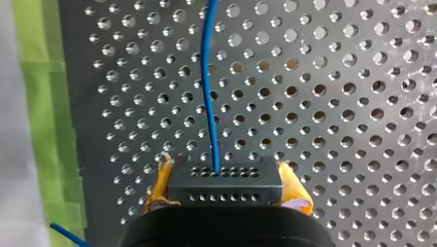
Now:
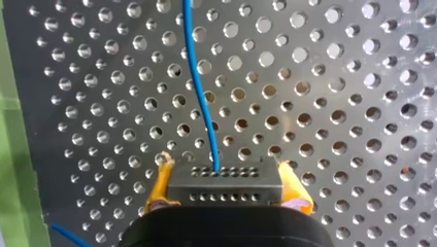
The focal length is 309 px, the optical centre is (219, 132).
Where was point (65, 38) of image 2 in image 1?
[102, 24]
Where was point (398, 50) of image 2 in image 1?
[404, 32]
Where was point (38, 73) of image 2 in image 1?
[77, 55]
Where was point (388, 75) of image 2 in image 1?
[394, 56]
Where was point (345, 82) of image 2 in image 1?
[357, 62]
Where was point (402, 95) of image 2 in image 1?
[406, 73]
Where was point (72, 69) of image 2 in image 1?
[109, 51]
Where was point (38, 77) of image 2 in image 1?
[77, 58]
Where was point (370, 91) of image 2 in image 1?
[378, 70]
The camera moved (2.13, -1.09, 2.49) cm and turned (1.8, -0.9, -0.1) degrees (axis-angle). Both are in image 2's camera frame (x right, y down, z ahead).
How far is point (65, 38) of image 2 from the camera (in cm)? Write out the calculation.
Same point in image 1: (102, 24)
Lens distortion: small
Corrected for the turn = (102, 24) rotated by (-1.8, 0.9, 0.1) degrees = (109, 35)
Parallax in x = 109 - 65 = 44 px
Pixels from centre = 109 - 219 = -110 px
Depth = (focal length * move right - pixels from centre * move ahead) / parallax = (309 * 2.13 - (-110) * 2.49) / 44 = (658.17 - (-273.9)) / 44 = 932.07 / 44 = 21.2 cm
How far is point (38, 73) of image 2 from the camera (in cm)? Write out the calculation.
Same point in image 1: (77, 55)
Lens distortion: small
Corrected for the turn = (77, 55) rotated by (-1.8, 0.9, 0.1) degrees = (84, 65)
Parallax in x = 84 - 38 = 46 px
Pixels from centre = 84 - 219 = -135 px
Depth = (focal length * move right - pixels from centre * move ahead) / parallax = (309 * 2.13 - (-135) * 2.49) / 46 = (658.17 - (-336.15)) / 46 = 994.32 / 46 = 21.6 cm
